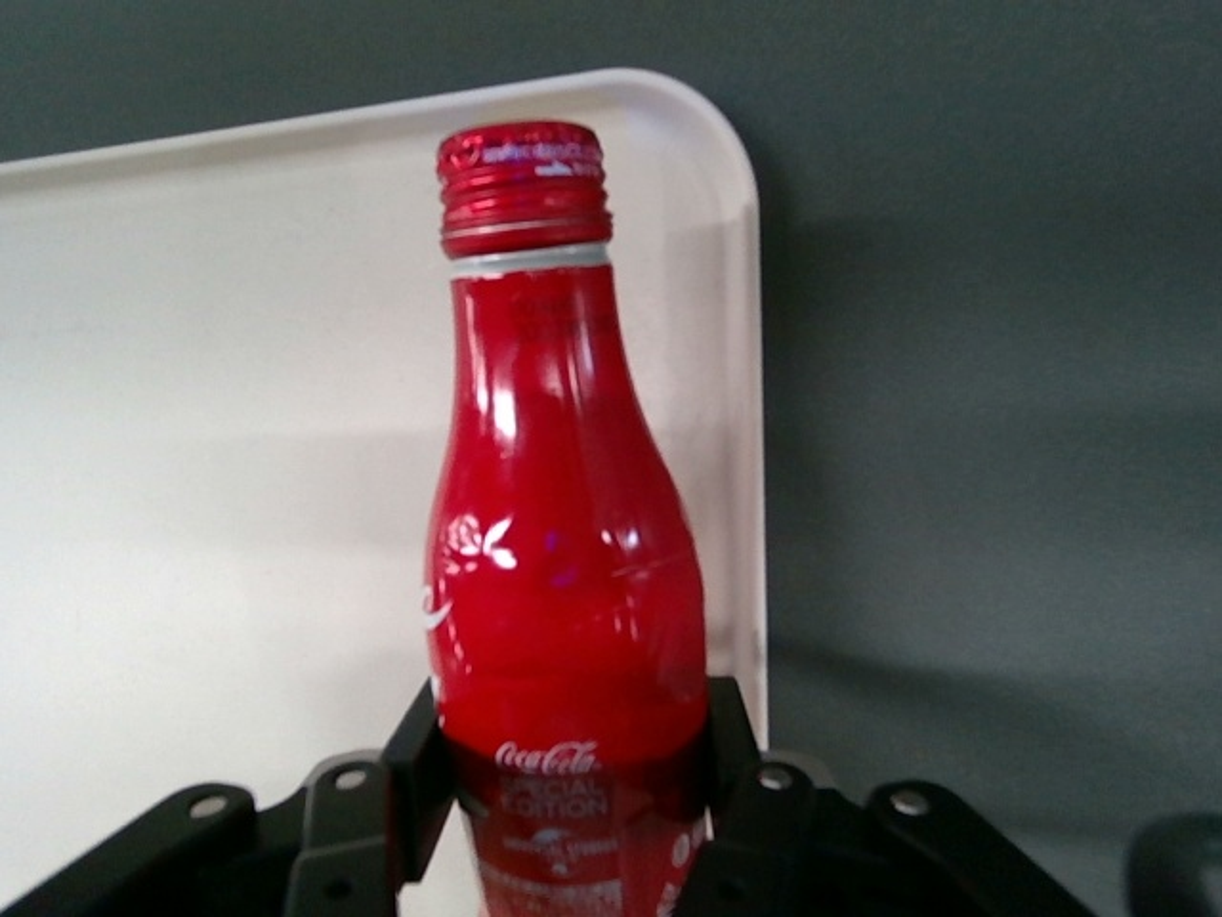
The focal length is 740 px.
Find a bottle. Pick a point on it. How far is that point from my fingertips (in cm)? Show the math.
Where the fingertips would meet: at (573, 712), depth ≈ 15.5 cm
Bottle: at (562, 572), depth ≈ 11.0 cm
Forward = object depth - fingertip depth = 11.0 - 15.5 = -4.5 cm
Right of the fingertips ≈ 0.1 cm
Down from the fingertips ≈ -3.7 cm
Straight-line distance = √(forward² + right² + down²) = √((-4.5)² + 0.1² + (-3.7)²) = 5.8 cm
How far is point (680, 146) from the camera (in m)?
0.178
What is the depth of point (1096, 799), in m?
0.170
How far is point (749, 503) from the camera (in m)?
0.179
